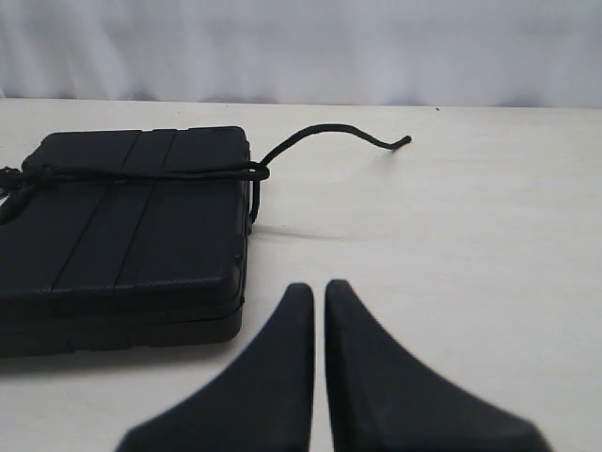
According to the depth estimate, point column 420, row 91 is 70 centimetres from the camera.
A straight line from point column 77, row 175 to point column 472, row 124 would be 51 centimetres long.
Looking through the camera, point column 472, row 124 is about 65 centimetres away.
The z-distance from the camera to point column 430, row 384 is 7 centimetres.
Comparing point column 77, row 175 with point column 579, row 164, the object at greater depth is point column 579, row 164.
